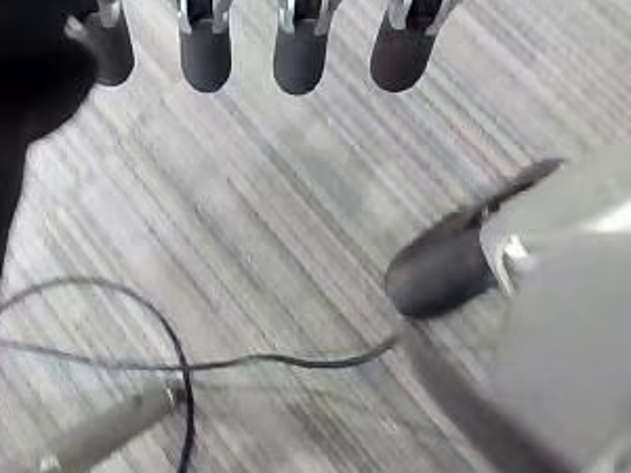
Is it point [51, 24] or point [270, 202] that's farther from the camera? Format: JSON
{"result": "point [270, 202]"}
Along the viewing direction, how far away is point [167, 152] (cm)? No need to be exact. Format: JSON
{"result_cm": 62}
From where this photo was taken, how far away is point [419, 467] (cm)? No need to be exact. Format: JSON
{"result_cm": 59}
Check whether the distance from the camera to point [160, 343] exceeds 29 cm. Format: JSON
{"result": true}
